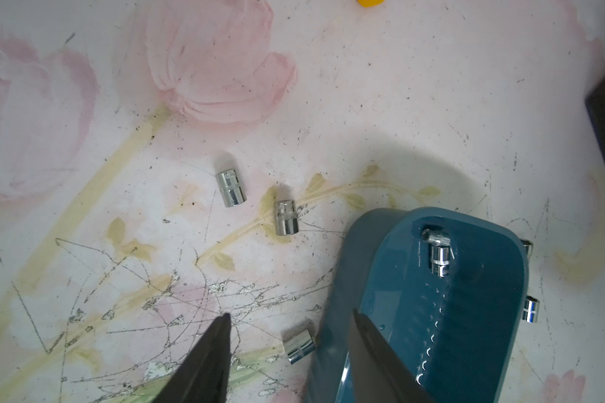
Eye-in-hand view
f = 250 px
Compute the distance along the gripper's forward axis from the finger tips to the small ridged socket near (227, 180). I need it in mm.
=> About 109 millimetres
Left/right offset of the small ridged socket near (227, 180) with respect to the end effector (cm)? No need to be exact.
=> 5 centimetres left
